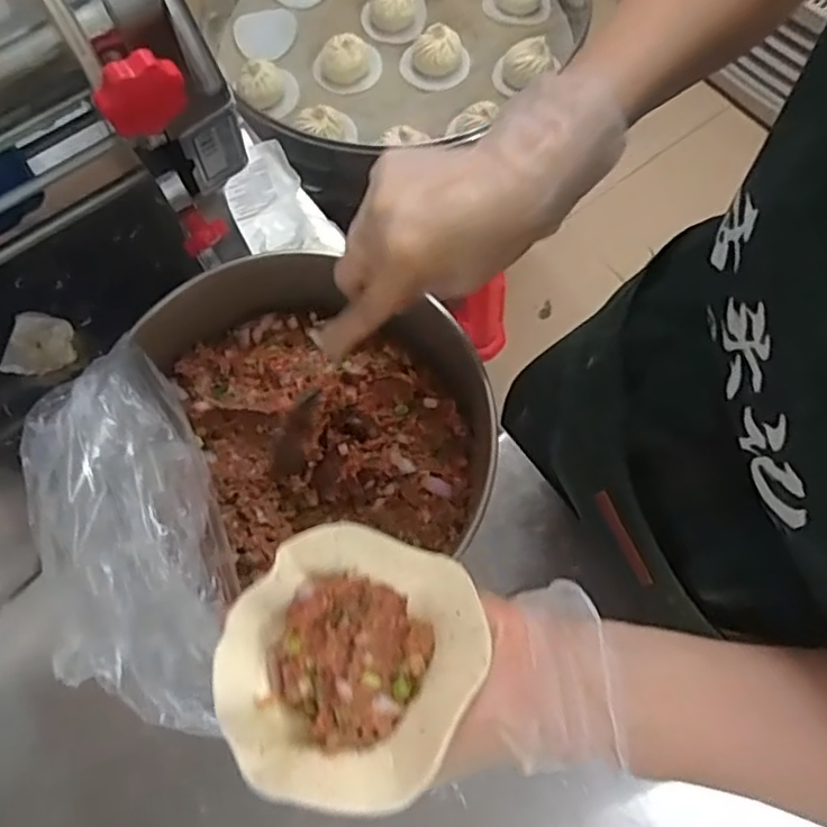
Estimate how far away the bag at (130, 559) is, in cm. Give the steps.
Endpoints: (122, 337), (185, 733)
Actual size: about 22.9 cm
Size in pixels = sqrt((185 - 122)^2 + (733 - 337)^2) = 401 px
Focal length: about 720 px
Depth = focal length * actual size / size in pixels = 720 * 22.9 / 401 = 41.1 cm
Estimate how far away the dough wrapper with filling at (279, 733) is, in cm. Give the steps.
Endpoints: (351, 522), (351, 817)
Actual size: about 13.0 cm
Size in pixels = 817 - 522 = 295 px
Depth = focal length * actual size / size in pixels = 720 * 13.0 / 295 = 31.7 cm
